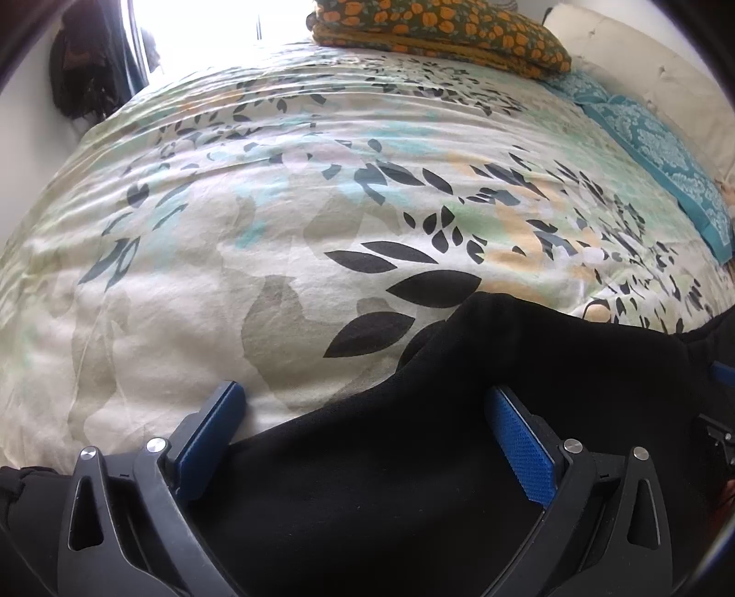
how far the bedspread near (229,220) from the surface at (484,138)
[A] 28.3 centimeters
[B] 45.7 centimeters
A

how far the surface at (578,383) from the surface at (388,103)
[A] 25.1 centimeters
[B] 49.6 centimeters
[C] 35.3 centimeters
C

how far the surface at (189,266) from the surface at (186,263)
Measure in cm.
0.4 centimeters

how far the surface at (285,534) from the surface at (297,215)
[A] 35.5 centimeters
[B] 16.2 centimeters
B

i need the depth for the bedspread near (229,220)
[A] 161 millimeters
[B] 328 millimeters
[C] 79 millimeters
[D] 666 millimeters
A

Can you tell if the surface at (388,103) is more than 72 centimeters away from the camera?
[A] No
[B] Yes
A

